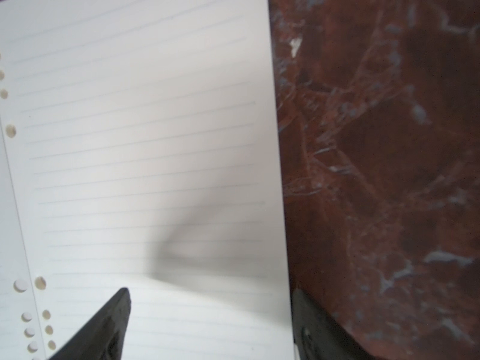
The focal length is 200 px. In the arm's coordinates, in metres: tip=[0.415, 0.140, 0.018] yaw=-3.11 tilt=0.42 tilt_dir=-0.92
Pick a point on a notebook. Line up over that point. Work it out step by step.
Notebook: pixel (105, 164)
Where the gripper would land: (214, 288)
Offset right in the image ≈ -0.057 m
Offset up in the image ≈ 0.057 m
Image right, in the arm's axes = (cos(yaw), sin(yaw)) = (cos(-3.11), sin(-3.11)) = (-1.000, -0.032)
Image up, in the arm's axes = (-sin(yaw), cos(yaw)) = (0.032, -1.000)
Move = offset right · image right + offset up · image up = -0.057 · (-1.000, -0.032) + 0.057 · (0.032, -1.000) = (0.059, -0.055) m
Target = tip + move = (0.415, 0.140) + (0.059, -0.055) = (0.474, 0.085) m
Length of the move = √(0.059² + (-0.055)²) = 0.081 m
Lined up already (within 0.02 m)? 0.081 ≥ 0.02, so no
